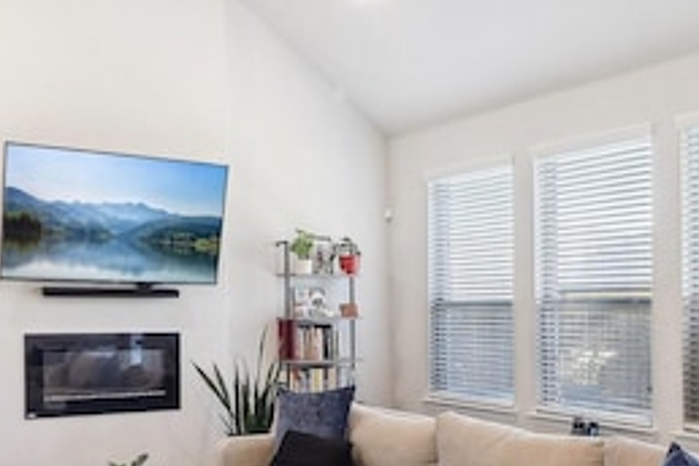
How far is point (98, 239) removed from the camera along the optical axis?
5864 millimetres

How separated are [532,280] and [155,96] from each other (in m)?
2.95

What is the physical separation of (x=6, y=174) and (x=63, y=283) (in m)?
0.77

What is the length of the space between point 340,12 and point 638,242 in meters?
2.61

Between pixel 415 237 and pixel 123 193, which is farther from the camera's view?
pixel 415 237

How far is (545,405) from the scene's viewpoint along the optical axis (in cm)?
608

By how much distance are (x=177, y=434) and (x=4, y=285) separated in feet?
5.30

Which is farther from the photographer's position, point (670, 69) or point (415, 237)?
point (415, 237)

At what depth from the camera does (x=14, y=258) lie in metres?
5.57

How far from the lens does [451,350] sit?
694 cm

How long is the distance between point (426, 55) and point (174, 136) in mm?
1865

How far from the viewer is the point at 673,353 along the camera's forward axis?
5.23 meters

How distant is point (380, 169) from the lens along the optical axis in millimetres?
7649

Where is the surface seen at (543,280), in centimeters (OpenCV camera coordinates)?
(132, 35, 619)

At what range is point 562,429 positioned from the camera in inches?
233

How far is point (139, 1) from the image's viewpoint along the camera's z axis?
642 cm

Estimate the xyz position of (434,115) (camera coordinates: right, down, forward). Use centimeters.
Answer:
(64, -88, 706)

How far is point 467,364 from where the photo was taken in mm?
6781

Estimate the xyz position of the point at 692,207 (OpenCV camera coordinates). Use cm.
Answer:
(195, -12, 525)

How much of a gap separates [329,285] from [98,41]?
8.31ft
